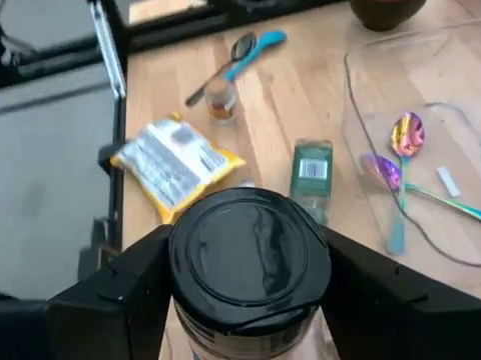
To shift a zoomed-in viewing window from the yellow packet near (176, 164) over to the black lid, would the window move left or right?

right

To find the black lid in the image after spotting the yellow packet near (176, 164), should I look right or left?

right

